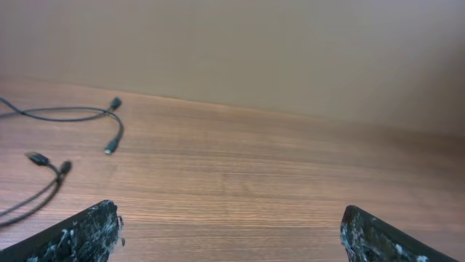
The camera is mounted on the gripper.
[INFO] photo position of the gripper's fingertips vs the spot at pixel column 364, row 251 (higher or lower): higher
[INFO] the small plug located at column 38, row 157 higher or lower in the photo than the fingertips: higher
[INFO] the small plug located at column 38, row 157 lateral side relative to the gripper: left
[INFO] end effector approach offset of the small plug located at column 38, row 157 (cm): 20.8
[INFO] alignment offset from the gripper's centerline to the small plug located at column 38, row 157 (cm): 27.5 left and 10.6 down
